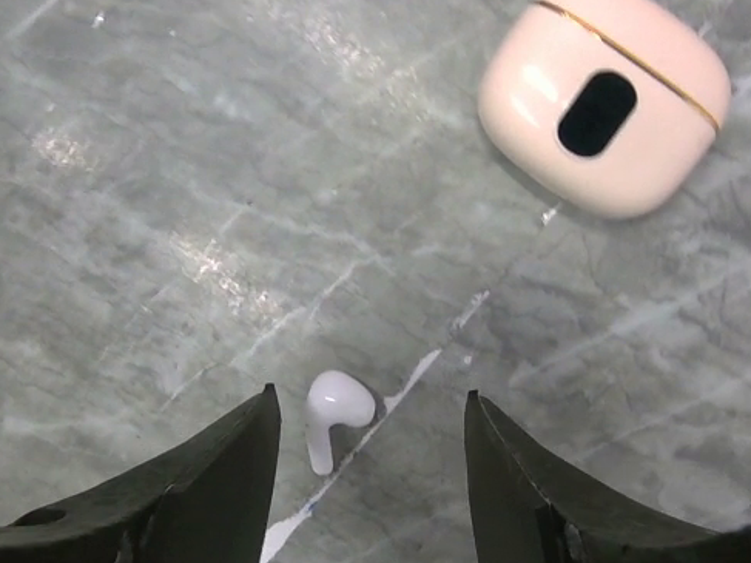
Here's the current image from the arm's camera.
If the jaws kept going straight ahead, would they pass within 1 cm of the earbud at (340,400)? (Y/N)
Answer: N
